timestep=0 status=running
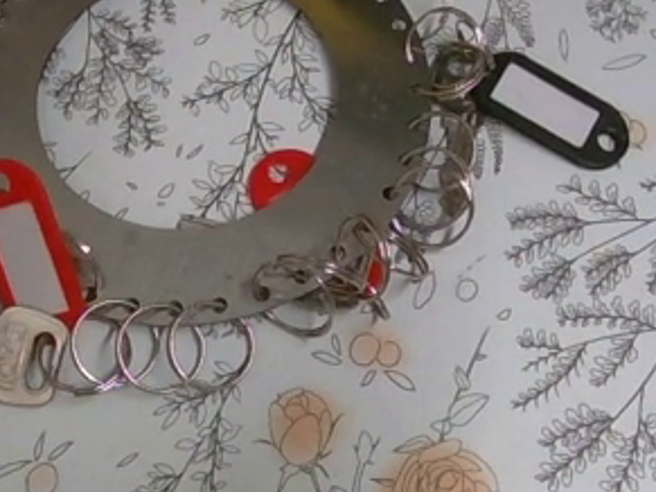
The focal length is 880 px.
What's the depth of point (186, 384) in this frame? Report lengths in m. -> The camera is 0.225m from point (186, 384).
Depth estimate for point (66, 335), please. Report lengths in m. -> The depth is 0.227m.
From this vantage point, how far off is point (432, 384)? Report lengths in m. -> I'd say 0.228m.
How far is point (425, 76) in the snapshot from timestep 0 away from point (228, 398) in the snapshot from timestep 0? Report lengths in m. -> Looks like 0.109m.
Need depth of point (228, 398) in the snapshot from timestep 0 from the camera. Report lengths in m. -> About 0.224m from the camera.
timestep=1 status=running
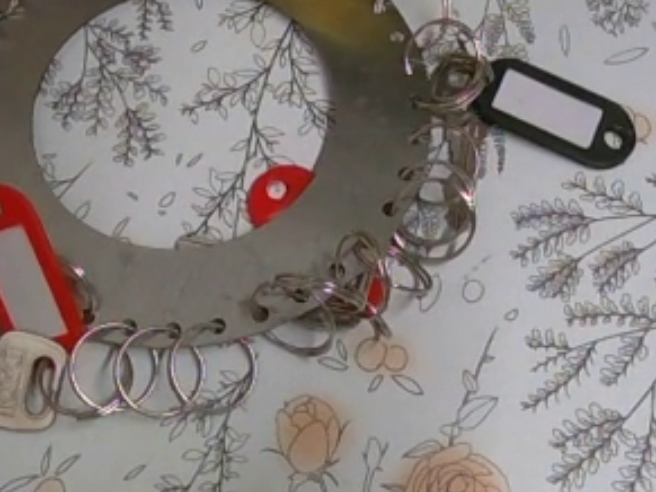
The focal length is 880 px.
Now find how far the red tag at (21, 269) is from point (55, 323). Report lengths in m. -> Close to 0.017m.
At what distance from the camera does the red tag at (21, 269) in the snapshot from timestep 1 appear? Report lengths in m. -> 0.226m from the camera.
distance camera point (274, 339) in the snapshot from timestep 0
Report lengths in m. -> 0.230m or so.
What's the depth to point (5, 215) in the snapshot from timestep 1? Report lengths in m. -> Its depth is about 0.227m.
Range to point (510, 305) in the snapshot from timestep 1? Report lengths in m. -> Around 0.234m.
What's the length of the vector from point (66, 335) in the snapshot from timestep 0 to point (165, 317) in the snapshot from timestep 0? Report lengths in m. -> 0.026m
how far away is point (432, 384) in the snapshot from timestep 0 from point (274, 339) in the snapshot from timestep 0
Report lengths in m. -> Best guess: 0.043m.
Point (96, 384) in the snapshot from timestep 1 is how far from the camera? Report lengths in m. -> Somewhere near 0.223m.
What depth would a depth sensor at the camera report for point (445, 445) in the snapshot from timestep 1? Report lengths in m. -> I'd say 0.220m.
